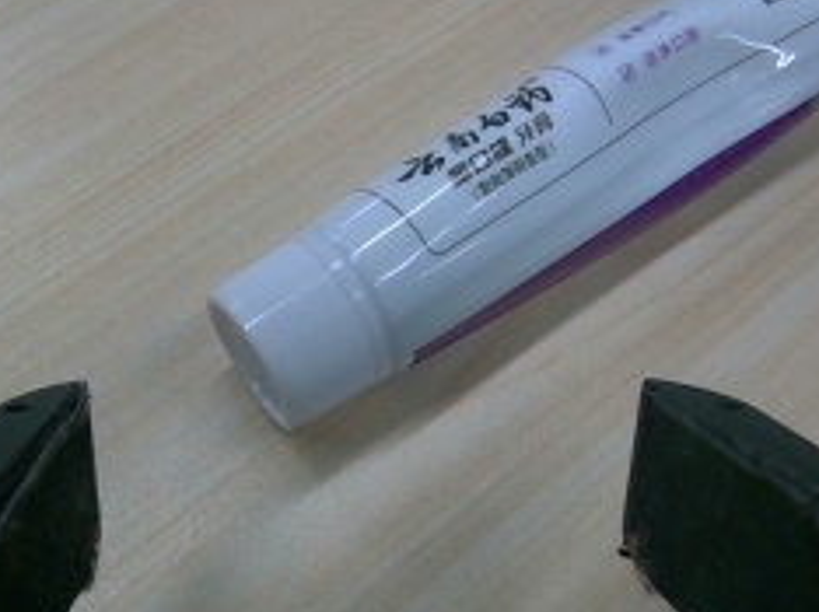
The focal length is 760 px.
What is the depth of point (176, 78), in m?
0.18
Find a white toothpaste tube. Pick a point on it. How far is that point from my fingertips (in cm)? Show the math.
Where the fingertips would meet: pixel (369, 421), depth ~ 11.4 cm
White toothpaste tube: pixel (628, 127), depth ~ 13.3 cm
Ahead = object depth - fingertip depth = 13.3 - 11.4 = 1.9 cm
Right of the fingertips ~ 4.7 cm
Down from the fingertips ~ -5.0 cm
Distance = sqrt(ahead**2 + right**2 + down**2) = sqrt(1.9**2 + 4.7**2 + (-5.0)**2) = 7.1 cm
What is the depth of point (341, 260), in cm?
12.1
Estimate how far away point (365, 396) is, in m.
0.14
